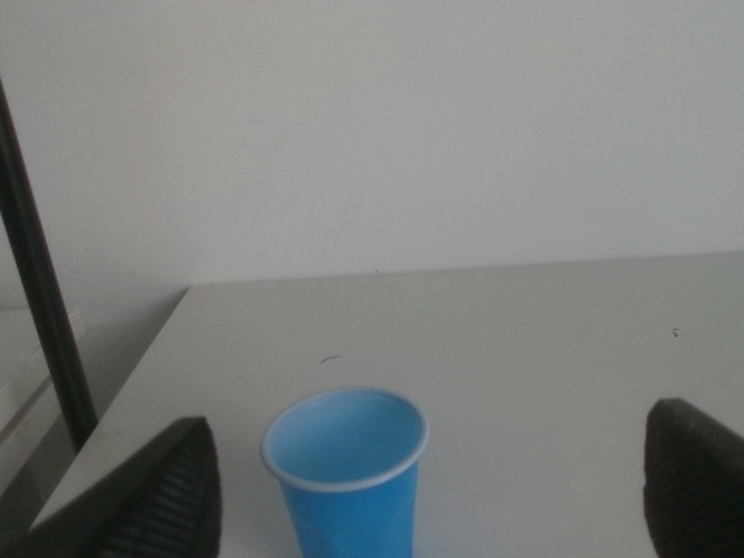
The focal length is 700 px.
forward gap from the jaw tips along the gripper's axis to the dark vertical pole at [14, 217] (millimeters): 319
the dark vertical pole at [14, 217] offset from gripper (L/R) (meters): 0.249 left
